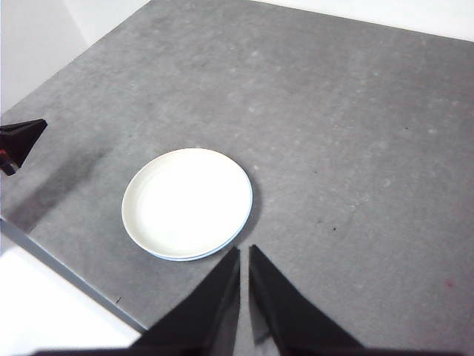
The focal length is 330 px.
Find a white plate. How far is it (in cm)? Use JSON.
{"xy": [187, 203], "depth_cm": 54.1}
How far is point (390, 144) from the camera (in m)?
0.570
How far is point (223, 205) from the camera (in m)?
0.527
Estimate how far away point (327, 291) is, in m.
0.445
